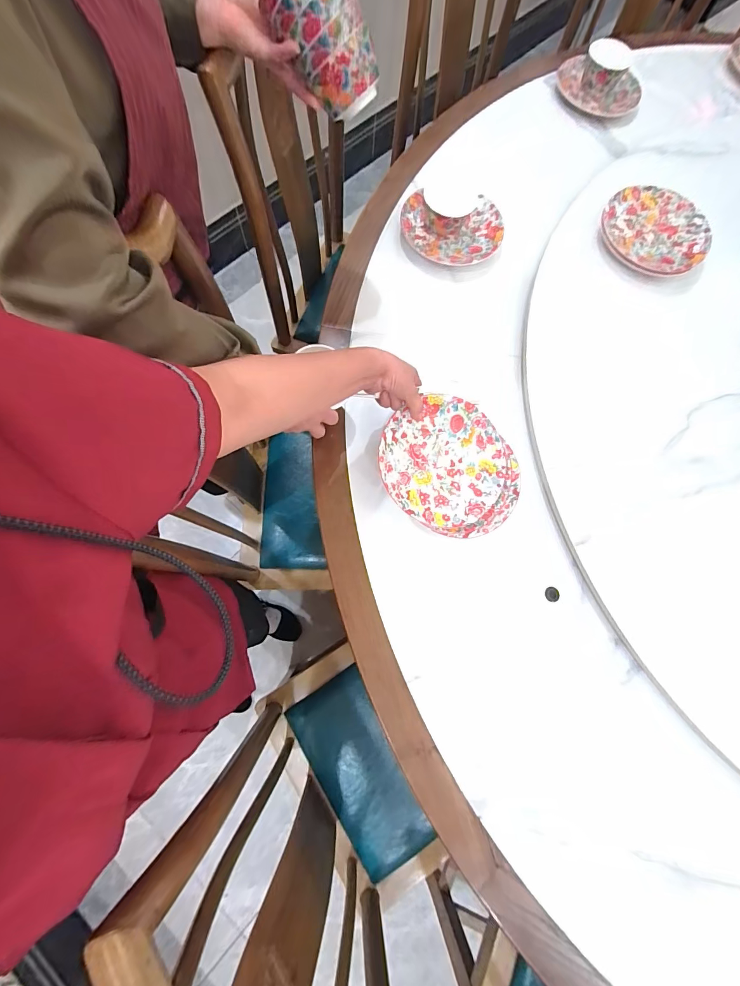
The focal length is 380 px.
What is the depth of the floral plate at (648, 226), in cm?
74.3
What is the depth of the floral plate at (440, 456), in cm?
58.9
